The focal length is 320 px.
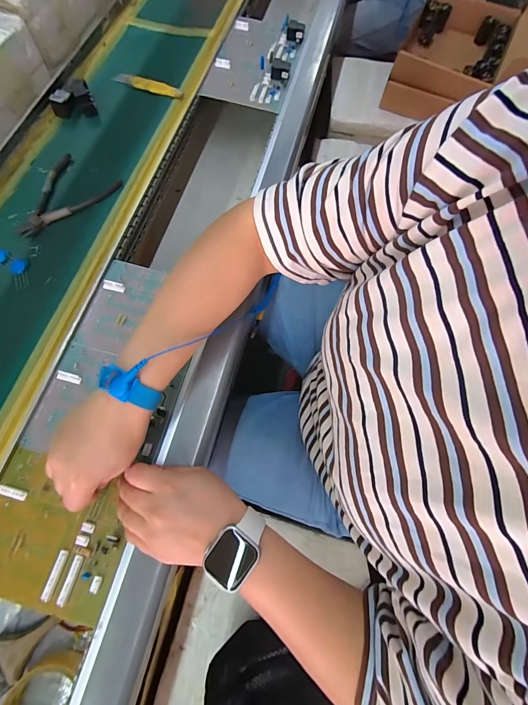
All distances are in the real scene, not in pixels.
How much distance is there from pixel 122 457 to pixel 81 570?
0.134m

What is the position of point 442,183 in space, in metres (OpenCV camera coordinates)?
(0.110, -0.105, 0.193)

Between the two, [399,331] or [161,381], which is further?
[161,381]

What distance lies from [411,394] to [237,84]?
0.612 metres

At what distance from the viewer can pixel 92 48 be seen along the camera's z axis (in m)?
0.527

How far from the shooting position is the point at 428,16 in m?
0.840

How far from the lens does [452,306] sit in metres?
0.200

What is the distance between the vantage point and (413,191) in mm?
209

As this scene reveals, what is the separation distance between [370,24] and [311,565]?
4.660ft

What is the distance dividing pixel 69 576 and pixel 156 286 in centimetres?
31.8

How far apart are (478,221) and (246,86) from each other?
0.547 metres

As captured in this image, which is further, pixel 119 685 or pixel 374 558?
pixel 119 685

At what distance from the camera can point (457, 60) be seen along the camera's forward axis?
0.871 metres

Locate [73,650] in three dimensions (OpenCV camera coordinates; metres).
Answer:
(-0.208, 0.324, 0.370)

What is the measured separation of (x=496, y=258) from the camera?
0.181 metres

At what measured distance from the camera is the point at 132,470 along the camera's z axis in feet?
0.999

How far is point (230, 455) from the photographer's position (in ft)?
1.617

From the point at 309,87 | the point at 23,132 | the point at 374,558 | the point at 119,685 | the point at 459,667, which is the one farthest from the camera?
the point at 309,87

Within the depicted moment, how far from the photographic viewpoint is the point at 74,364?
0.376 meters

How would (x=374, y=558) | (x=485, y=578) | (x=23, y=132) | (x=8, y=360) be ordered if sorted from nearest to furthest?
(x=485, y=578) < (x=374, y=558) < (x=8, y=360) < (x=23, y=132)

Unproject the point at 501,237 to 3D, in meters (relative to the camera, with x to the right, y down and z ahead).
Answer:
(0.134, -0.066, 0.180)

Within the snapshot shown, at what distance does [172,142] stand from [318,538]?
2.220 ft

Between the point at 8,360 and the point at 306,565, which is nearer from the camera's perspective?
the point at 306,565
